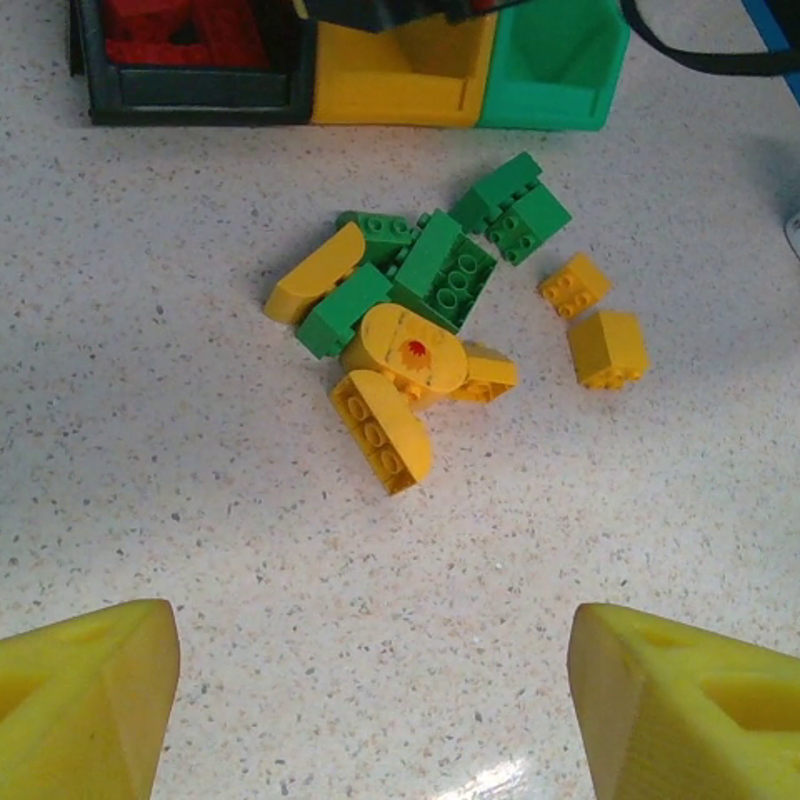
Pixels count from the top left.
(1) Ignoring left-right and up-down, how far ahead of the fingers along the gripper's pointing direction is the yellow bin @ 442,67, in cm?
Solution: About 41.9 cm, forward only.
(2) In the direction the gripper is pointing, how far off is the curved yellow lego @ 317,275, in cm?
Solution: Estimated 25.8 cm.
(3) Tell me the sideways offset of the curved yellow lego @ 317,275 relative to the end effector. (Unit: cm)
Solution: Best guess: 3.0 cm to the left.
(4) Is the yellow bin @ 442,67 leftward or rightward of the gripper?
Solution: Pretty sure it's right.
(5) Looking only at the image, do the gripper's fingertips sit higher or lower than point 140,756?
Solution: In the image, the gripper's fingertips appear higher than point 140,756.
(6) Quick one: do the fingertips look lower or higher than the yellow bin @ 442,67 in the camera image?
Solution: The fingertips are lower in the camera image.
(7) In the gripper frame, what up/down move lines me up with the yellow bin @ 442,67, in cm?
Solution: Shift 7.4 cm up.
